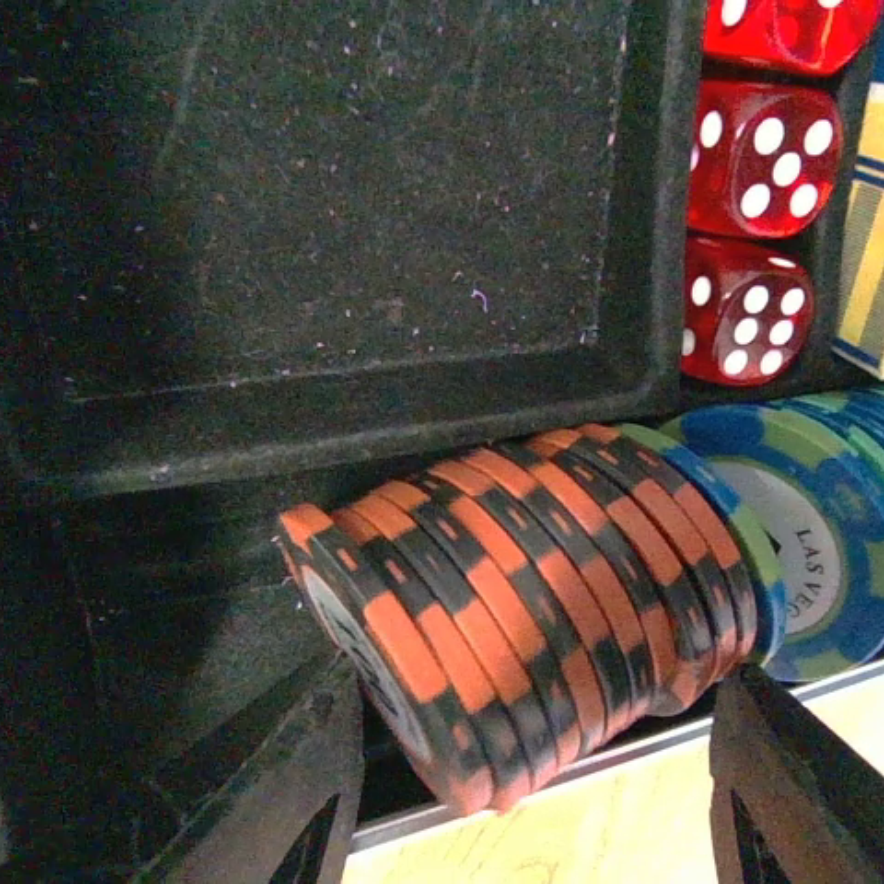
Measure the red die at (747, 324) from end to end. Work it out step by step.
Actual size ≈ 1.9 cm
Edges: (745, 386), (751, 246)
Apparent size = √((751 − 745)² + (386 − 246)²) = 140 px
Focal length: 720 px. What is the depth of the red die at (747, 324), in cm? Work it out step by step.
Distance from the camera = focal length × actual size / apparent size = 720 × 1.9 / 140 = 9.8 cm
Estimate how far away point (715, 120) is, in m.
0.085
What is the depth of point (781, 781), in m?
0.073
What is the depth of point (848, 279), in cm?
10.1
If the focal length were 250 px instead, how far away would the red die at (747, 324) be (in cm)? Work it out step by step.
Distance from the camera = focal length × actual size / apparent size = 250 × 1.9 / 140 = 3.4 cm
